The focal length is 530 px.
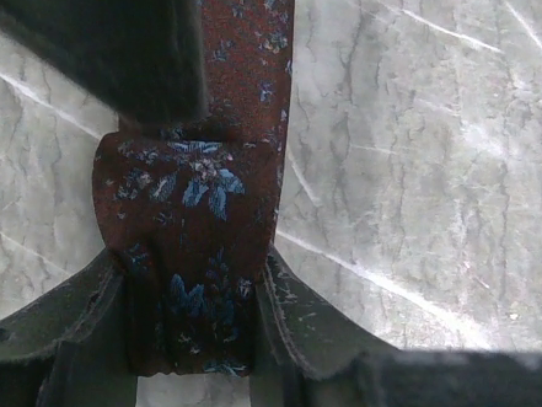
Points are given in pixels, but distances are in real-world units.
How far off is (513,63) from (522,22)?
13 millimetres

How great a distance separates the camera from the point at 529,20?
6.44 inches

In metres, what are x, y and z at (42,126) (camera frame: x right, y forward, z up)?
(-0.068, 0.150, 0.023)

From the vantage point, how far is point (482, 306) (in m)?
0.162

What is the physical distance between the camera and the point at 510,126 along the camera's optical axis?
163 millimetres

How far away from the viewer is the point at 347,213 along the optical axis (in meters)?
0.158

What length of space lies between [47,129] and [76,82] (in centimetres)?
8.1

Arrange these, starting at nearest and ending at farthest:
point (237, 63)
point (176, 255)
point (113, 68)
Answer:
point (113, 68), point (176, 255), point (237, 63)

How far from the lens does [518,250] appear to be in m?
0.163

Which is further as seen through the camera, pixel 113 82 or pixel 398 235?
pixel 398 235

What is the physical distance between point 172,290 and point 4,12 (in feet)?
0.197

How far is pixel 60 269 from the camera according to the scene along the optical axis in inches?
5.92

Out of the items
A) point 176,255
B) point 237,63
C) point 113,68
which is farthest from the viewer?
point 237,63

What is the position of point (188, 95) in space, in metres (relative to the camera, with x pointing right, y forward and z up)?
(-0.013, 0.083, 0.017)

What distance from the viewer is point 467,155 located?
162 mm

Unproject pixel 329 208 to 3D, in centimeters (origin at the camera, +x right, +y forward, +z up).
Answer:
(1.7, 15.8, -0.1)

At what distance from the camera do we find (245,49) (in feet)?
0.489

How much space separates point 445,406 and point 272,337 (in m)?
0.049

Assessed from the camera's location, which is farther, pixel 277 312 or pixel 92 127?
pixel 92 127

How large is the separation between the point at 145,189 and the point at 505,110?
0.369 feet

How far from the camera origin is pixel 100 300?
9.1 cm

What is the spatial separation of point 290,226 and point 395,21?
69 millimetres

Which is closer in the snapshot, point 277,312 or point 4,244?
point 277,312
